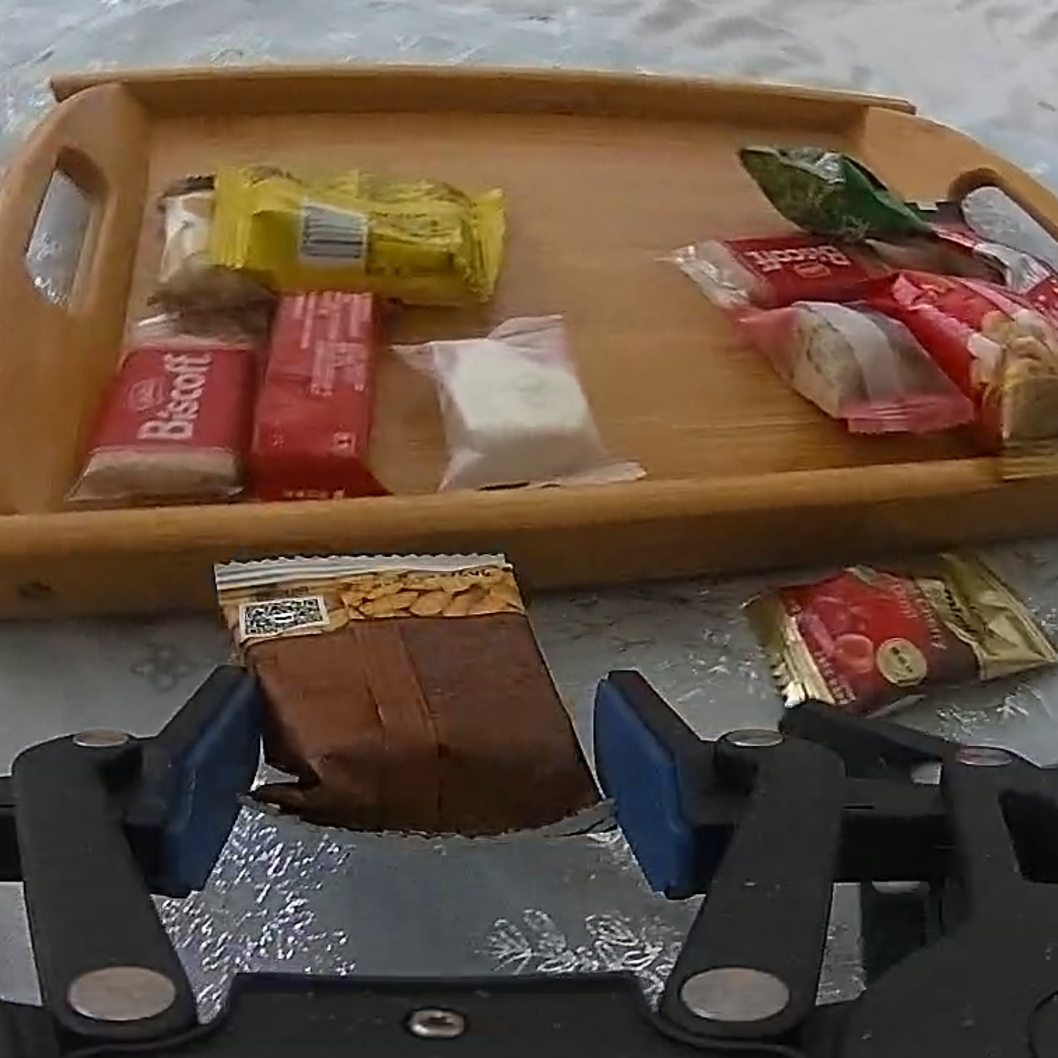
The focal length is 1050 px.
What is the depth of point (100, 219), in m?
0.310
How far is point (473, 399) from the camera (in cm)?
23.7
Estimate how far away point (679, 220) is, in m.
0.350
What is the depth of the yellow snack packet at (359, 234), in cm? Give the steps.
True size ≈ 8.2 cm
Edges: (213, 221), (502, 248)
Size in pixels = sqrt((502 - 213)^2 + (248 - 221)^2) = 290 px
Distance = focal length * true size / size in pixels = 1050 * 8.2 / 290 = 29.7 cm
